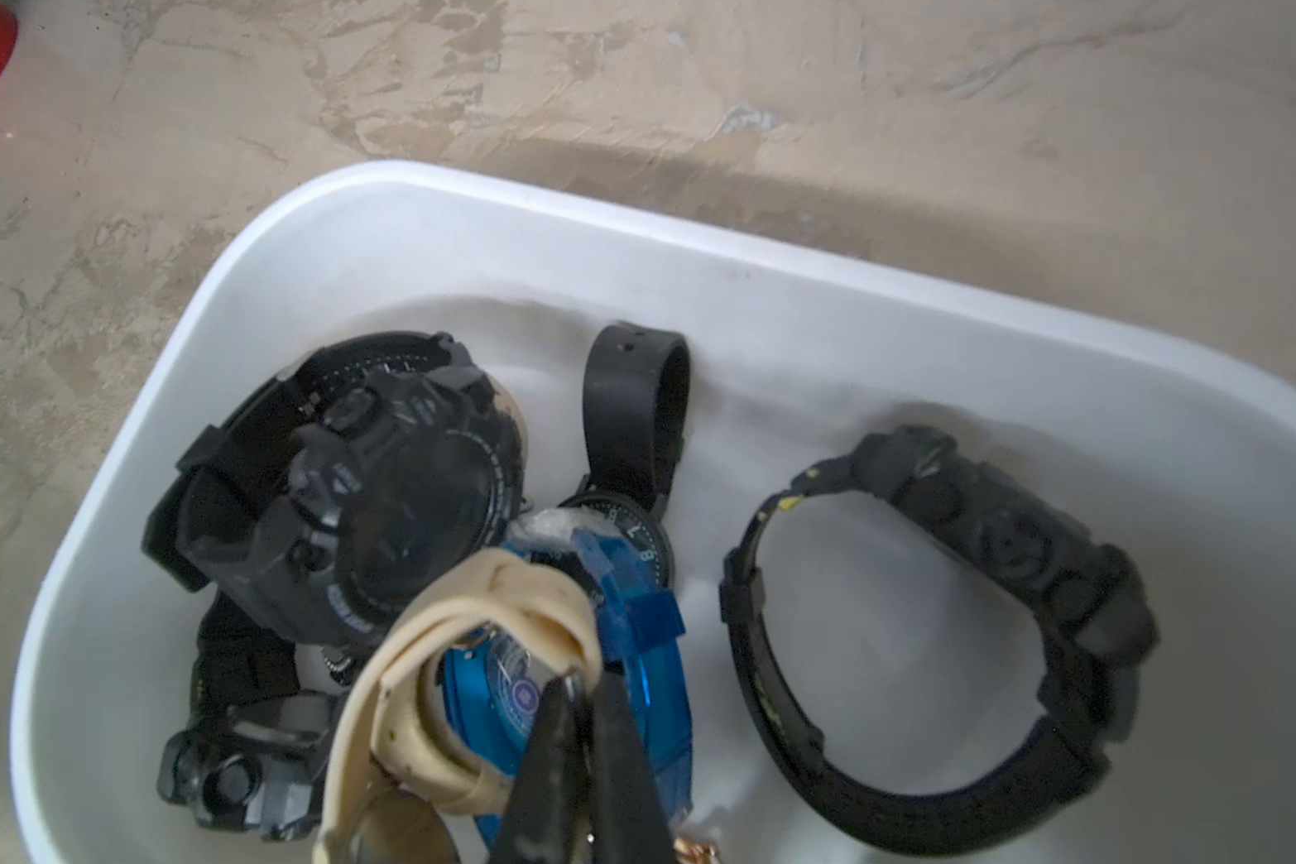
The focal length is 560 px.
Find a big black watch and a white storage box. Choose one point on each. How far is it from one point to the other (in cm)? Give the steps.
Big black watch: at (1072, 579), depth ≈ 9.8 cm
White storage box: at (1204, 468), depth ≈ 9.5 cm
Difference in the image plane ≈ 2.7 cm
Depth difference = 9.8 - 9.5 = 0.3 cm
Distance = √(difference in the image plane² + depth difference²) = √(2.7² + 0.3²) = 2.7 cm
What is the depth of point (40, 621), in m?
0.132
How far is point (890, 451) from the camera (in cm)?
11.4
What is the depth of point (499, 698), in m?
0.137
